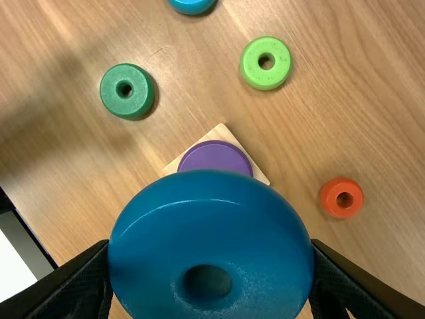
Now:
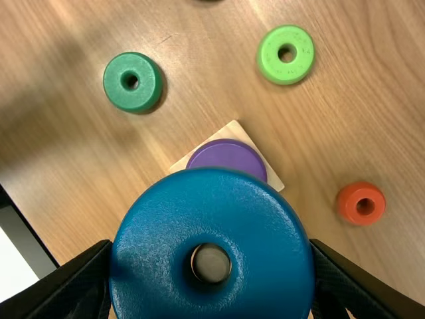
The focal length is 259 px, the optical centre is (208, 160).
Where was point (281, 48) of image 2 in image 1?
[261, 57]
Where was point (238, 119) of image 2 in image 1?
[225, 122]
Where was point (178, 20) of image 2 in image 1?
[168, 34]
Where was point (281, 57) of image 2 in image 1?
[262, 65]
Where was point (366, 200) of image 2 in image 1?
[345, 194]
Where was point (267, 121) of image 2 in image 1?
[252, 124]
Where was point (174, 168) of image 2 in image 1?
[167, 169]
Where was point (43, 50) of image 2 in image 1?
[44, 64]
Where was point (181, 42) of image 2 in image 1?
[171, 53]
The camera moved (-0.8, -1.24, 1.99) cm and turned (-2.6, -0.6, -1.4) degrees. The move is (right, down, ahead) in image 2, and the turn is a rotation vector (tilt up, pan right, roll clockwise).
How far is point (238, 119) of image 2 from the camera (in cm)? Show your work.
Same point in image 1: (225, 122)
Lens distortion: small
Without the rotation = (225, 122) rotated by (2.6, 0.6, 1.4) degrees = (229, 110)
Parallax in x = 229 − 238 = -9 px, too small to triangulate
Depth by eye ≈ 26.6 cm
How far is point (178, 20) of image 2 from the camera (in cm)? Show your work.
Same point in image 1: (168, 34)
Lens distortion: small
Without the rotation = (168, 34) rotated by (2.6, 0.6, 1.4) degrees = (173, 18)
Parallax in x = 173 − 178 = -5 px, too small to triangulate
Depth by eye ≈ 25.6 cm
